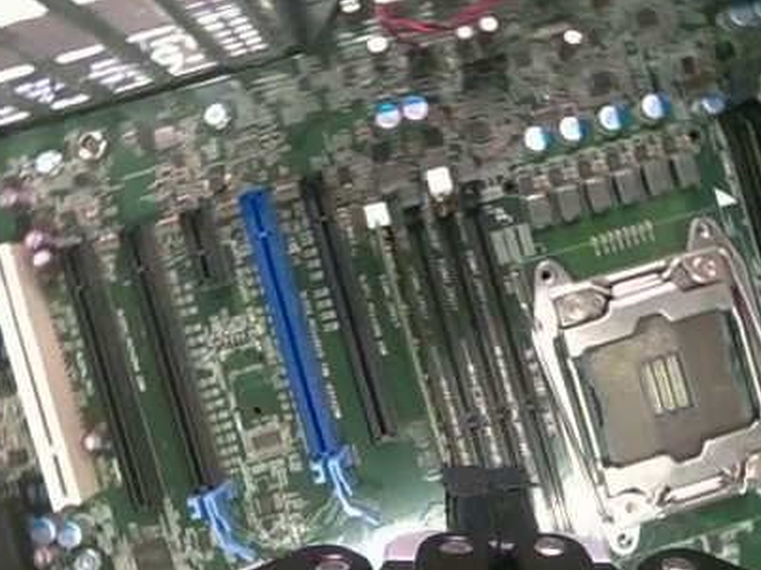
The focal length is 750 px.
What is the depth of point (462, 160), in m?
0.255
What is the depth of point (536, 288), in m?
0.254
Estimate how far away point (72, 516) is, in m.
0.249
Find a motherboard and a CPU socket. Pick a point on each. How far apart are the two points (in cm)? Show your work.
Motherboard: pixel (565, 237), depth ≈ 25.6 cm
CPU socket: pixel (654, 351), depth ≈ 25.4 cm
Offset in the image plane ≈ 4.9 cm
Depth offset = 25.6 − 25.4 = 0.2 cm
Straight-line distance = √(offset in the image plane² + depth offset²) = √(4.9² + 0.2²) = 4.9 cm
